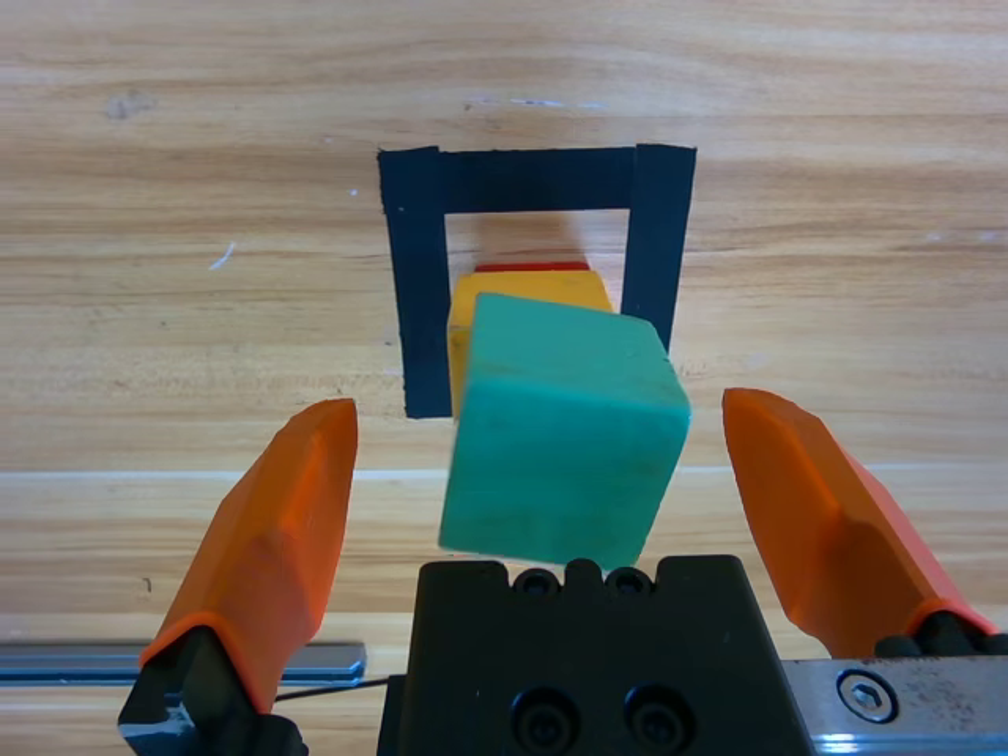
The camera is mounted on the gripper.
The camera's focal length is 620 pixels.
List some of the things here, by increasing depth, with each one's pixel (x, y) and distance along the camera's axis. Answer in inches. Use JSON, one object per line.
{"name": "metal rail", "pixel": [925, 706], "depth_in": 2.6}
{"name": "green cube", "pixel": [574, 422], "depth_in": 4.4}
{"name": "yellow cube", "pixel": [580, 289], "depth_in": 7.6}
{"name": "black tape", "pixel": [422, 186], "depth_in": 8.1}

